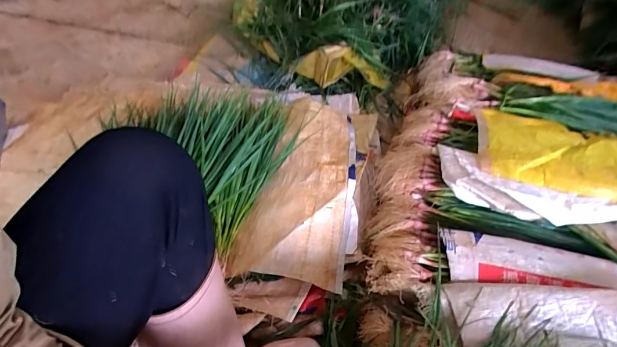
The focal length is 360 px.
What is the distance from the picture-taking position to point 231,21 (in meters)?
1.742

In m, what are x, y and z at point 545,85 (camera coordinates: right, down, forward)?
(0.596, -0.221, 0.894)

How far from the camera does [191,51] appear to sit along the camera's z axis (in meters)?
1.389

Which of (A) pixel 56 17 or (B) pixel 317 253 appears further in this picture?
(A) pixel 56 17

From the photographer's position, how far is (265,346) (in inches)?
25.04

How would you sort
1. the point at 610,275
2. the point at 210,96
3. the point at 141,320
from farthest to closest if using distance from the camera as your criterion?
the point at 210,96, the point at 610,275, the point at 141,320

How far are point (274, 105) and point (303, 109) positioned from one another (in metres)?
0.085

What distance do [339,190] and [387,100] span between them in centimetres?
57.3

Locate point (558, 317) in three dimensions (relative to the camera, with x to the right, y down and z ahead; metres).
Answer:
(0.370, 0.213, 0.525)

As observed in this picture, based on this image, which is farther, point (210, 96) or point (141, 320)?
point (210, 96)

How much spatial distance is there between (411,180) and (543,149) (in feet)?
0.891

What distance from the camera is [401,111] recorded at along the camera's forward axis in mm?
1168

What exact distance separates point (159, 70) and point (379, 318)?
1.230 meters

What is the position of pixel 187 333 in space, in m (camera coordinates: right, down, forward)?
(-0.139, 0.185, 0.418)

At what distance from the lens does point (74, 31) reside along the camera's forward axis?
1481 mm

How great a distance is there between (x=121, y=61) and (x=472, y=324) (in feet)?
4.716

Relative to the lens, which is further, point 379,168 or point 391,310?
point 379,168

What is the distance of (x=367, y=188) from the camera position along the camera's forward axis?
923 millimetres

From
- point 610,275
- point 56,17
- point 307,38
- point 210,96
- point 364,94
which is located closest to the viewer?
point 610,275

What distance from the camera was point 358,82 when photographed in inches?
51.15

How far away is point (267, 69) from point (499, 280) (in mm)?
1073

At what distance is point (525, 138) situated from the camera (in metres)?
0.759

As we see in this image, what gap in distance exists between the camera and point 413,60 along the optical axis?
4.476 feet
